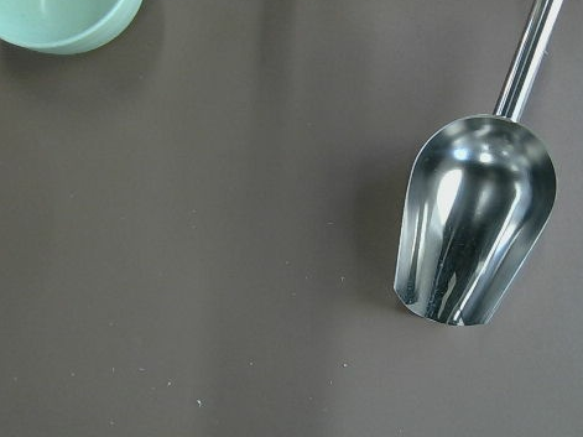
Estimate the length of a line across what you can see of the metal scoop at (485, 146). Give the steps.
Real span: about 8.1 cm
Endpoints: (438, 131), (553, 169)
Span in pixels = sqrt((553 - 438)^2 + (169 - 131)^2) = 121 px
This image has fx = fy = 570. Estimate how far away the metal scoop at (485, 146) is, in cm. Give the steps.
Distance = focal length * real span / span in pixels = 570 * 8.1 / 121 = 38.2 cm
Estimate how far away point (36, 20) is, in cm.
44.2
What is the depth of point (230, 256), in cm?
43.8
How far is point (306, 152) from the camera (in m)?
0.439
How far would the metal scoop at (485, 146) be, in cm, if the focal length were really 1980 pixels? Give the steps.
Distance = focal length * real span / span in pixels = 1980 * 8.1 / 121 = 132.5 cm
